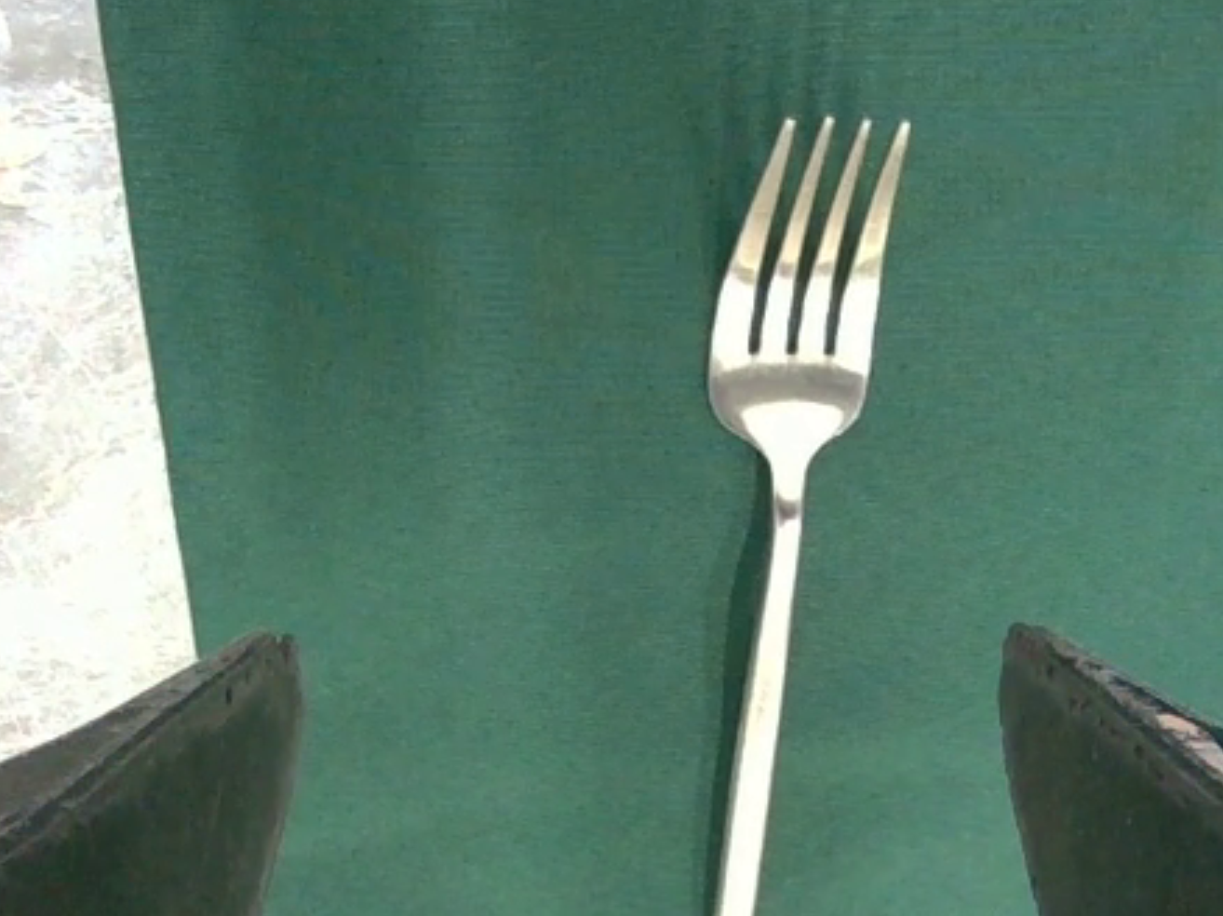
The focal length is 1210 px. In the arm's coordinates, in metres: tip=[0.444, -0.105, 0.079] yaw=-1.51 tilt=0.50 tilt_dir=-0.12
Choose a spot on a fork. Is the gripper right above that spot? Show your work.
Fork: at (786, 364)
Going straight down, the gripper lands at: (611, 475)
Error right in the picture ≈ 0.029 m
Error up in the picture ≈ 0.019 m
Picture right, in the arm's axes = (cos(yaw), sin(yaw)) = (cos(-1.51), sin(-1.51)) = (0.061, -0.998)
Picture up, in the arm's axes = (-sin(yaw), cos(yaw)) = (0.998, 0.061)
Move = error right · picture right + error up · picture up = 0.029 · (0.061, -0.998) + 0.019 · (0.998, 0.061) = (0.021, -0.028) m
New position = tip + move = (0.444, -0.105) + (0.021, -0.028) = (0.465, -0.133) m
Length of the move = √(0.021² + (-0.028)²) = 0.035 m
Lined up (within 0.02 m)? 0.035 ≥ 0.02, so no
